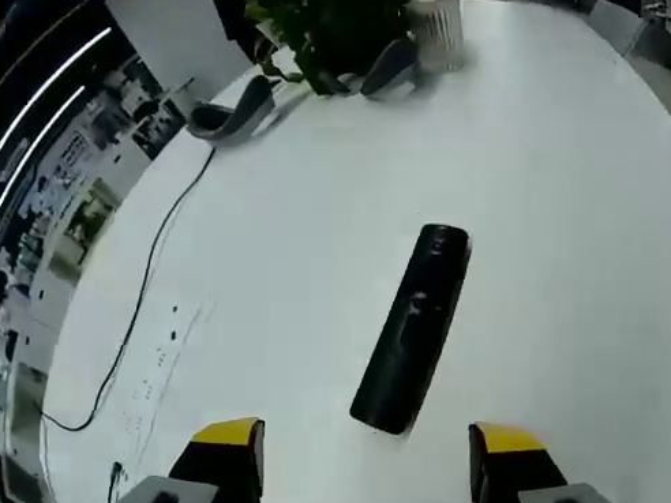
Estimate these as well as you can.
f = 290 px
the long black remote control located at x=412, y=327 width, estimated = 4.4 centimetres
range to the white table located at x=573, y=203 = 21.8 centimetres
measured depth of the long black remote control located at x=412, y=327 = 19.5 centimetres
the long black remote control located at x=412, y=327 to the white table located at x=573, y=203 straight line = 19.7 centimetres
